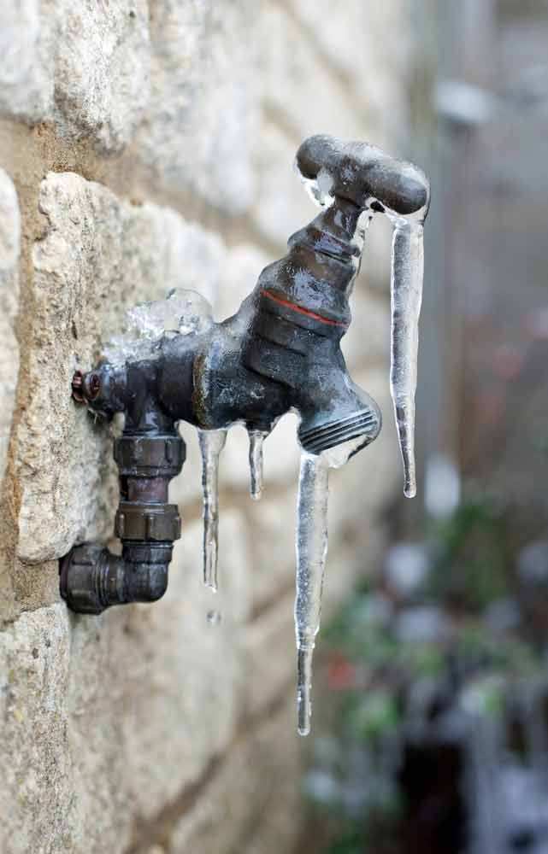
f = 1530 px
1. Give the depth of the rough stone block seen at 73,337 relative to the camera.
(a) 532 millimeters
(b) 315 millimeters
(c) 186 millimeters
(a) 532 millimeters
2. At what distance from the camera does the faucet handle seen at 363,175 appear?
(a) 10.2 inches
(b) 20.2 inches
(b) 20.2 inches
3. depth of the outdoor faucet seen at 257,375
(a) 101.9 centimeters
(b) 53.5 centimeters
(b) 53.5 centimeters
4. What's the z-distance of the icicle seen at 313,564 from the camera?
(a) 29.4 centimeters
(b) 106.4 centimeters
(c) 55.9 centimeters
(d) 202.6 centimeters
(c) 55.9 centimeters
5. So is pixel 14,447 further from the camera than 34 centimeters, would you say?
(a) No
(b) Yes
(b) Yes
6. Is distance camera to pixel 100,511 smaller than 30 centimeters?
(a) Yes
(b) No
(b) No
